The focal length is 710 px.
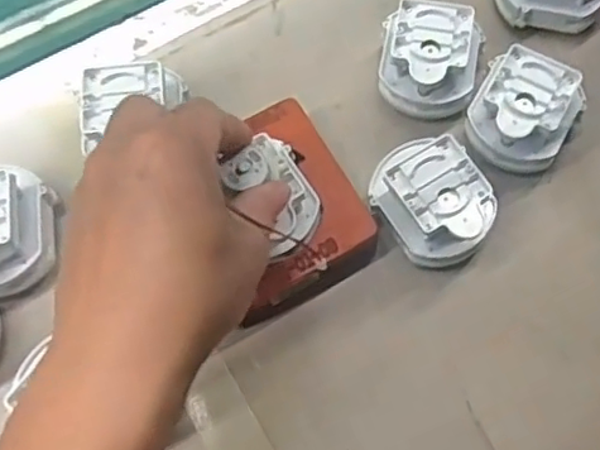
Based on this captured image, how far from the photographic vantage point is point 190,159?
0.907 feet

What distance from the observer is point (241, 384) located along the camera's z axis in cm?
38.9

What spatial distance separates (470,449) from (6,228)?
0.867 ft

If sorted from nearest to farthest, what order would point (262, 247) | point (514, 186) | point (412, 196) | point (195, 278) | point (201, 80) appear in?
1. point (195, 278)
2. point (262, 247)
3. point (412, 196)
4. point (514, 186)
5. point (201, 80)

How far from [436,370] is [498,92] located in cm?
15.7

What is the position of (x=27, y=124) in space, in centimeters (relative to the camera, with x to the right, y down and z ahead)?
(-16.9, -6.4, 46.6)

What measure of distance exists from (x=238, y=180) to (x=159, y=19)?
0.625 ft

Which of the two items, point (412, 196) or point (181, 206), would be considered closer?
point (181, 206)

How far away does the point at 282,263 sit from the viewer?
38.7 centimetres

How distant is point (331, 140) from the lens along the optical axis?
442 millimetres

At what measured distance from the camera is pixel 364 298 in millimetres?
398

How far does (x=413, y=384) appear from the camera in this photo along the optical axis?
382 mm

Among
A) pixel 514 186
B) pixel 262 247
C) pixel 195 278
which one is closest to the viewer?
pixel 195 278

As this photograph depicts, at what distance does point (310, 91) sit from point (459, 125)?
0.317 feet

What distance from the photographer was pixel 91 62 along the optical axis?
0.481 m

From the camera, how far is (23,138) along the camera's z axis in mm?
460

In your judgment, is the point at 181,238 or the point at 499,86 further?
the point at 499,86

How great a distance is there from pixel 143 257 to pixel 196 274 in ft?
0.064

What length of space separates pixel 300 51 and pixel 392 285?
0.164 m

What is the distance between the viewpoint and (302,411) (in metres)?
0.382

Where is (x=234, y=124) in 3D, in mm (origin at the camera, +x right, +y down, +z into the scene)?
(-31, -49, 347)

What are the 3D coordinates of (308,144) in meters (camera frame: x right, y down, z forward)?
(0.006, -0.046, 0.405)

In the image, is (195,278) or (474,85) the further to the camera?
(474,85)
